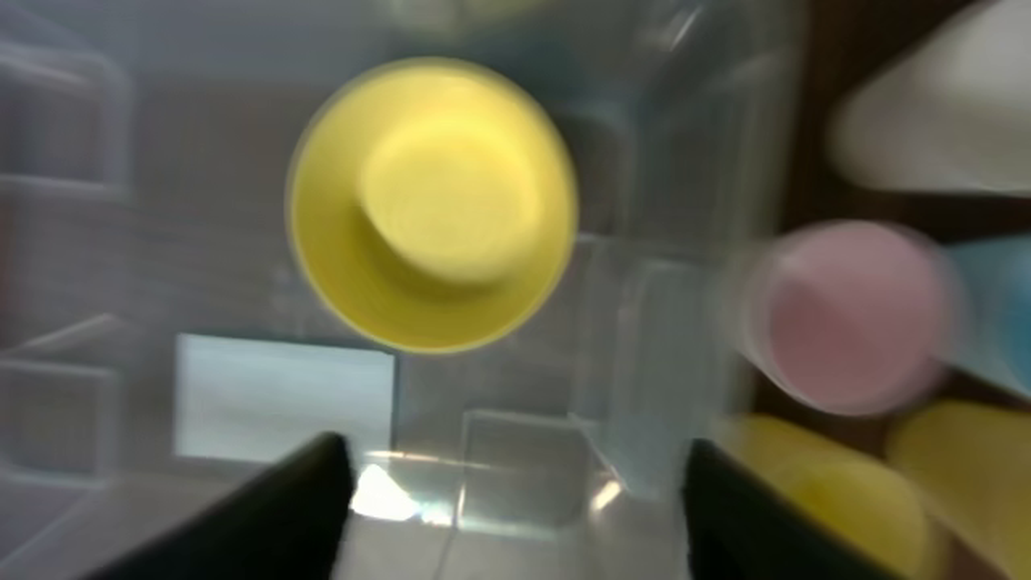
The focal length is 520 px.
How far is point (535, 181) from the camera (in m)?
0.235
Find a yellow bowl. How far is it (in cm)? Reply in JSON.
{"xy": [430, 186], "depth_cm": 24.3}
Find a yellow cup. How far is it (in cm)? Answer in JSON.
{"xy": [854, 497], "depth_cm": 22.9}
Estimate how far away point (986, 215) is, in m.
0.287
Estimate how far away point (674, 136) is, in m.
0.289
